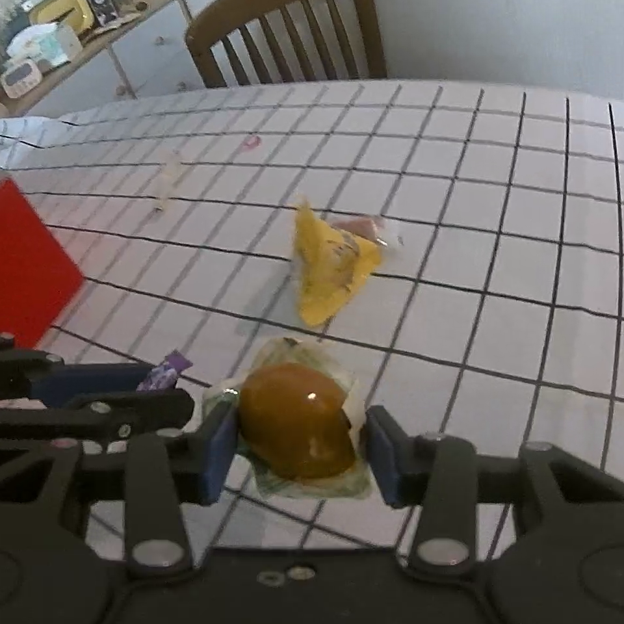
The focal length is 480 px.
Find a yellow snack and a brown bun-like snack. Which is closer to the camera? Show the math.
Yellow snack: pixel (337, 259), depth ≈ 25.7 cm
Brown bun-like snack: pixel (293, 422), depth ≈ 12.8 cm
Comparison: 12.8 < 25.7
Answer: brown bun-like snack
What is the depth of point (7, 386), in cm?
16.5
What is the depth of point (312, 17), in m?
0.909
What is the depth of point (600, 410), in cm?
18.8
